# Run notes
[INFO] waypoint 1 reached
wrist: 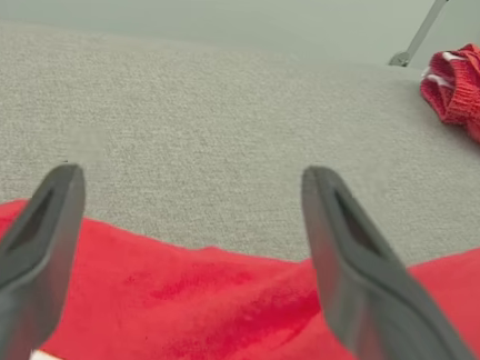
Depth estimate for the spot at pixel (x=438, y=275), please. 298 mm
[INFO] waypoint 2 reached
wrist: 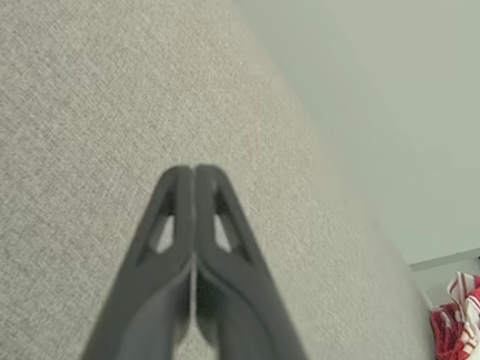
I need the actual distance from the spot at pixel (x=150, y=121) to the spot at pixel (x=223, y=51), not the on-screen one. 126 mm
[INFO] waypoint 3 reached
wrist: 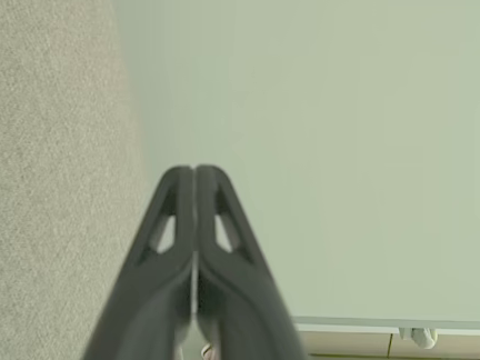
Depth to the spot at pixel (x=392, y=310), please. 1100 mm
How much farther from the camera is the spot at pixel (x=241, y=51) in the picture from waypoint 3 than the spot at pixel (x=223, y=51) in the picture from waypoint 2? 421 mm
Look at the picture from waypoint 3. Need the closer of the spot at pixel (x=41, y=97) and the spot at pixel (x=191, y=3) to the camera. The spot at pixel (x=41, y=97)
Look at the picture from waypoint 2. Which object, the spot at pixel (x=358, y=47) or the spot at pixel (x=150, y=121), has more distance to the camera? The spot at pixel (x=358, y=47)
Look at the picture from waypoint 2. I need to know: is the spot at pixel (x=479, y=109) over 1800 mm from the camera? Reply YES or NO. NO
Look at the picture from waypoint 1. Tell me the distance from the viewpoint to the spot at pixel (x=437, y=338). 72 mm
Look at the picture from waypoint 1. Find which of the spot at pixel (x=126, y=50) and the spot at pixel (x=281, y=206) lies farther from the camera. The spot at pixel (x=126, y=50)
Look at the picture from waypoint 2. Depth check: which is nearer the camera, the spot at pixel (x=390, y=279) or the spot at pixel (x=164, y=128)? The spot at pixel (x=164, y=128)
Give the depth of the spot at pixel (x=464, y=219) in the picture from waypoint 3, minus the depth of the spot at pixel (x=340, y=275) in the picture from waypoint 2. 559 mm
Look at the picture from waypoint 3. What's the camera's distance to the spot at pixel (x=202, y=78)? 801 mm
